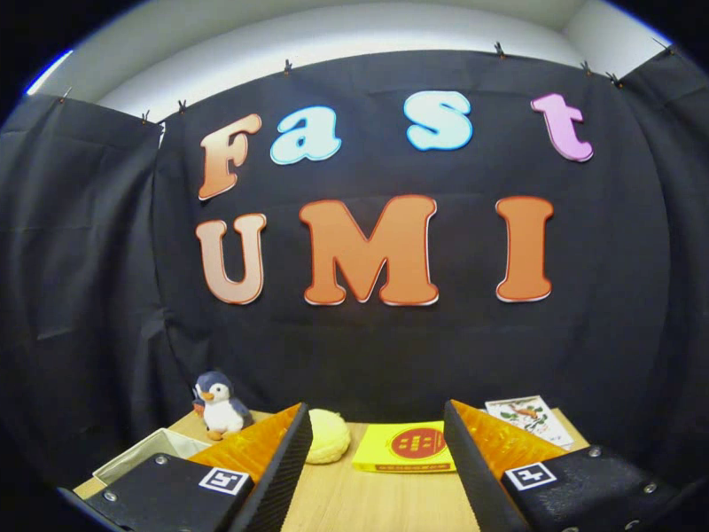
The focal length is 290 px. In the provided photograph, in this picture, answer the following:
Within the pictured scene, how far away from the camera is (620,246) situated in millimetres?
555

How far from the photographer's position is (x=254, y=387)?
0.941m

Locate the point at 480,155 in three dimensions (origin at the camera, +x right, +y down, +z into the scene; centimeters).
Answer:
(32.9, -34.8, 67.9)

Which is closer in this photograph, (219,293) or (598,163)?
(598,163)

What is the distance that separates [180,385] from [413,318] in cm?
103.9

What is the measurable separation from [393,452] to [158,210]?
4.447ft

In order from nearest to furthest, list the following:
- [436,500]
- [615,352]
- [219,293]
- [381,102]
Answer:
[436,500] → [615,352] → [381,102] → [219,293]

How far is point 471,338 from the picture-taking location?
2.250 feet

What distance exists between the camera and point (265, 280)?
89.0cm

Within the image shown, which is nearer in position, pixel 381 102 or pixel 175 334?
pixel 381 102

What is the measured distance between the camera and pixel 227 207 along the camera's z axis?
95.1 centimetres

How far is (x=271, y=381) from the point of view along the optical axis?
2.948 feet

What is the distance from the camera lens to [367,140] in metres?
0.779

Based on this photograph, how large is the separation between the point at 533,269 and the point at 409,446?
1.871 feet

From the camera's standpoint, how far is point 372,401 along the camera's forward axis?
2.531 feet

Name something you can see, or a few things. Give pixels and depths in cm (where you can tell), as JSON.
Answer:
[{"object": "white open box", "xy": [144, 456]}, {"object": "wooden table", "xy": [370, 525]}, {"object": "small plush penguin", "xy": [219, 404], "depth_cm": 63.1}, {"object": "printed card", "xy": [529, 418], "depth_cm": 46.7}]

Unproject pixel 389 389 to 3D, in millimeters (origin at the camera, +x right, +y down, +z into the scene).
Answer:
(95, 402, 755)

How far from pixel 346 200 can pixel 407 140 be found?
0.866ft
